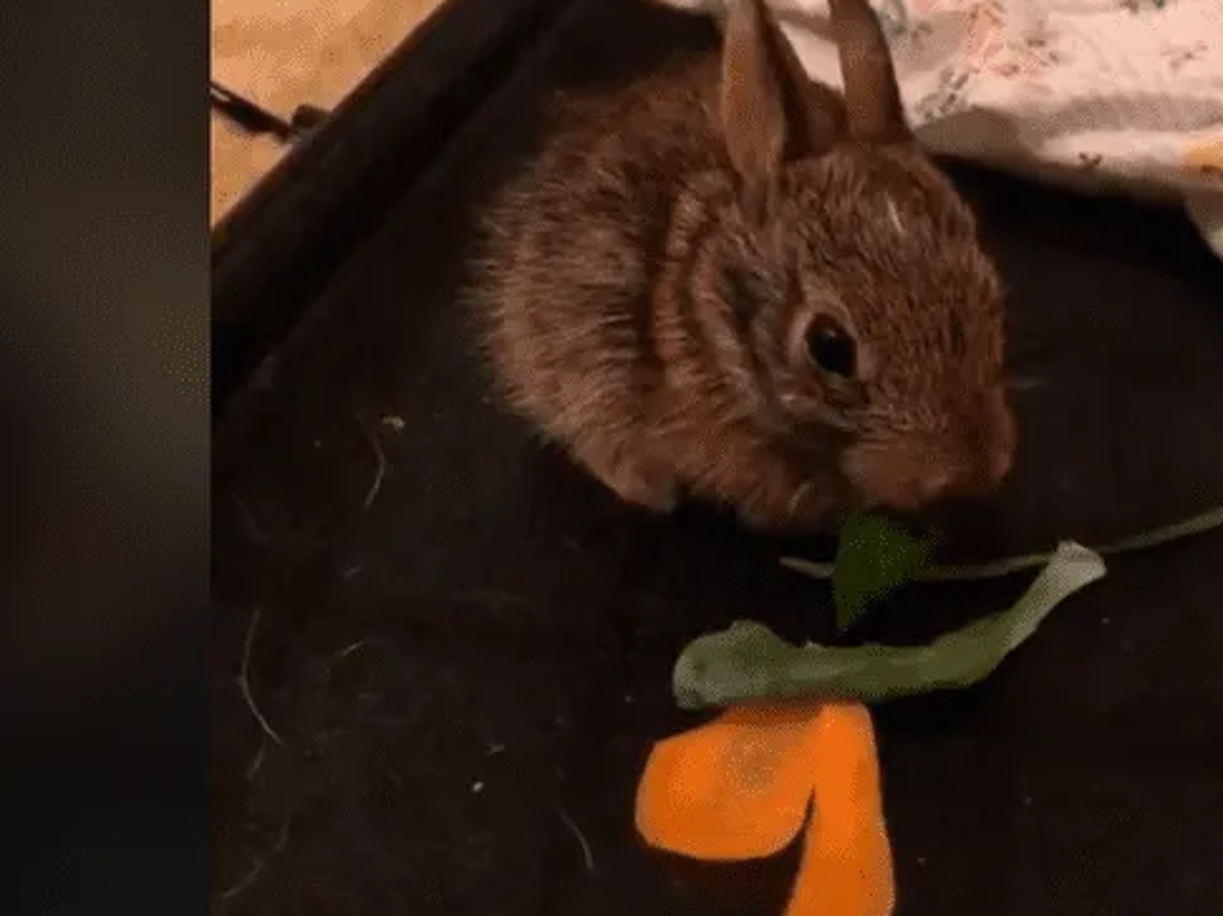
What's the 3D distance the leafy green vegetable located at (1042, 558) to the orange carrot slice located at (730, 783)?
A) 3 cm B) 29 cm C) 14 cm D) 7 cm
D
What's the z-distance of the orange carrot slice located at (730, 783) from the camera?
A) 99 cm B) 43 cm C) 66 cm D) 151 cm
B
